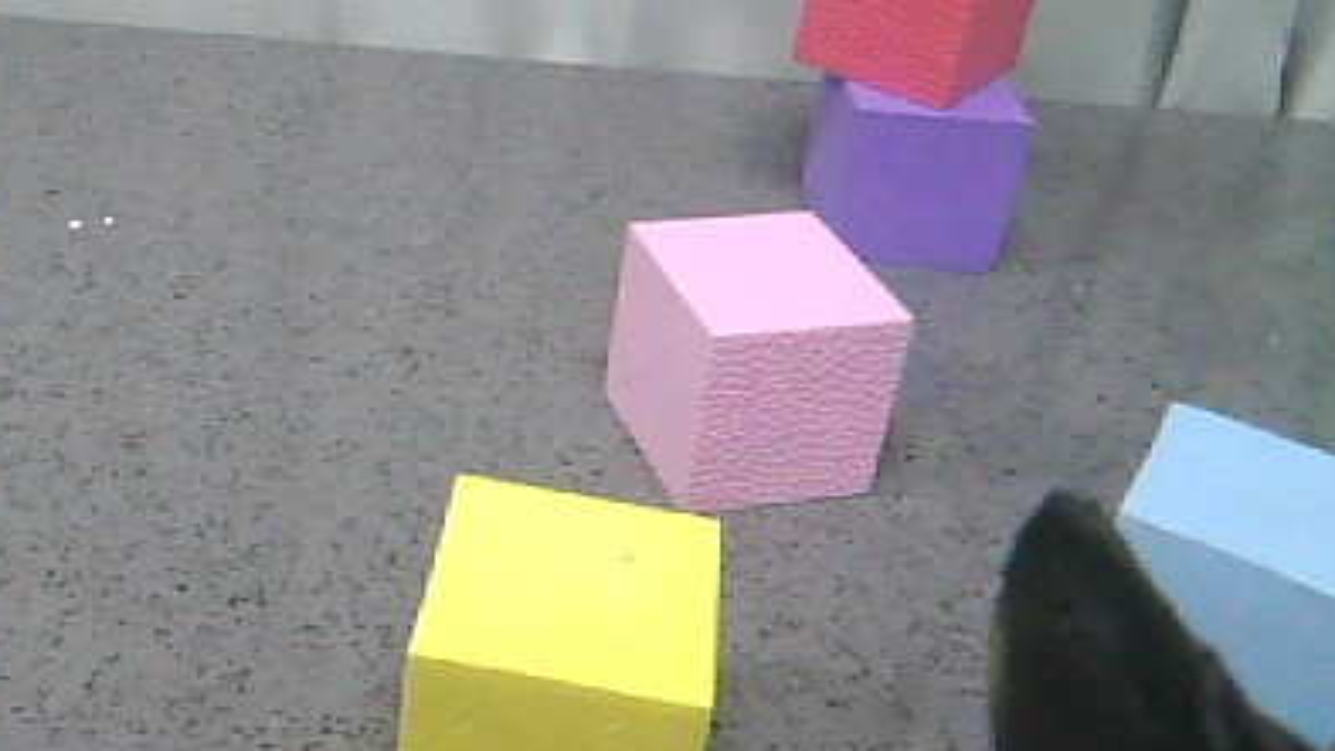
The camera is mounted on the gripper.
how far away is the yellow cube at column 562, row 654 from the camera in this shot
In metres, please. ~0.327 metres
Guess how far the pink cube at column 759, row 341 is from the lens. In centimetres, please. ~44.2 centimetres
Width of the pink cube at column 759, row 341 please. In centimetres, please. ~8.7 centimetres
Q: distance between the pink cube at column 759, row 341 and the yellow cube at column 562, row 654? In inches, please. ~5.7 inches
